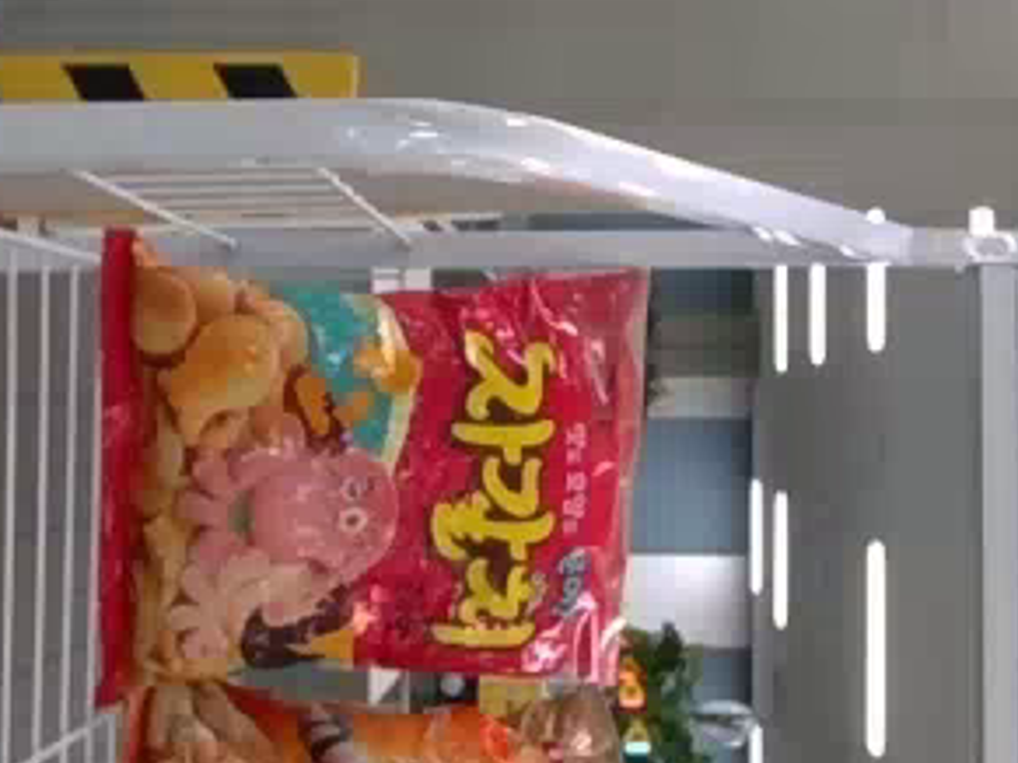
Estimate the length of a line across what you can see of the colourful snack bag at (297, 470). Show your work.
True size ≈ 20.6 cm
Edge pixels: (107, 468), (629, 475)
Size in the image = √((629 - 107)² + (475 - 468)²) = 522 px
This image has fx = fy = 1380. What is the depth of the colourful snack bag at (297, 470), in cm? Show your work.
Distance = focal length · true size / size in the image = 1380 · 20.6 / 522 = 54.5 cm
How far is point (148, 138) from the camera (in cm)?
34.2
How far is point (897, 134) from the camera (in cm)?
173.2
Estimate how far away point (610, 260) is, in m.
0.583
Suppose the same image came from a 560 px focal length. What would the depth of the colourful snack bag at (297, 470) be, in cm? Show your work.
Distance = focal length · true size / size in the image = 560 · 20.6 / 522 = 22.1 cm
